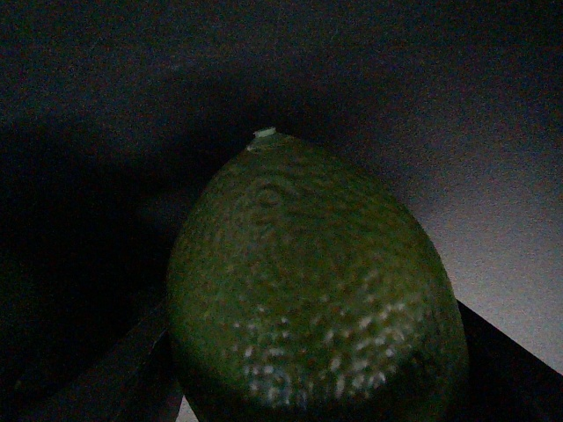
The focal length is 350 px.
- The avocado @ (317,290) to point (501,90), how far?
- Approximately 9.0 cm.
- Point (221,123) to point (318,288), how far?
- Approximately 6.6 cm.
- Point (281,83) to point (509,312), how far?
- Approximately 10.8 cm.
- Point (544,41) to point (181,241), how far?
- Approximately 11.7 cm.
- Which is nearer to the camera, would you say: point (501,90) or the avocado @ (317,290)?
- Looks like the avocado @ (317,290).
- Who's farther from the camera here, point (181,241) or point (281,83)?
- Point (281,83), by depth.
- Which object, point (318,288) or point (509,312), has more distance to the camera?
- Farther: point (509,312)
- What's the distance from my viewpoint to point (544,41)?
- It's roughly 10.2 cm from the lens.
